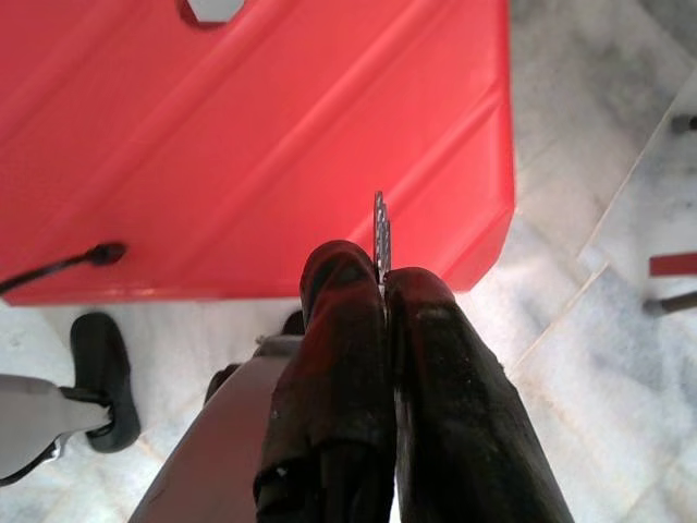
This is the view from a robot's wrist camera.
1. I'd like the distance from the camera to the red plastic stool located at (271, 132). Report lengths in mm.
189 millimeters
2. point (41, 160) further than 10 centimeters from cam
yes
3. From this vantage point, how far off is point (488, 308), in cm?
62.9 centimeters
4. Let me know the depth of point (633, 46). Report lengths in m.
0.634 meters
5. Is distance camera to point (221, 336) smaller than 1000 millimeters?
yes
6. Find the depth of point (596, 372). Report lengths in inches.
25.0 inches
